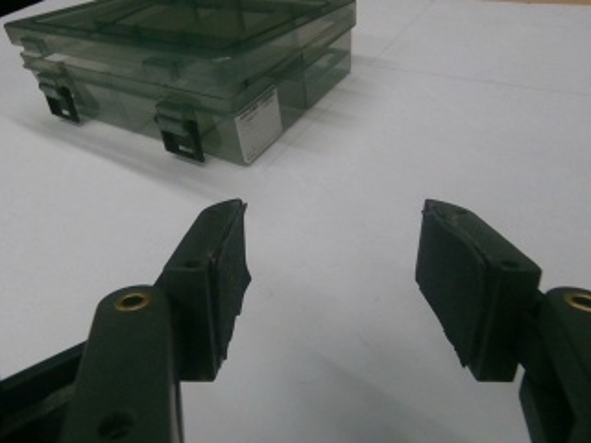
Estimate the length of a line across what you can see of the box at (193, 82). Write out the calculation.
Real span ≈ 19.7 cm
Edge pixels: (39, 82), (337, 82)
Apparent span = 337 − 39 = 298 px
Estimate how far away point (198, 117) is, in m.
0.208
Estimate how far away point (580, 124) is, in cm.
21.8
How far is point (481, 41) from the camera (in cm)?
30.1
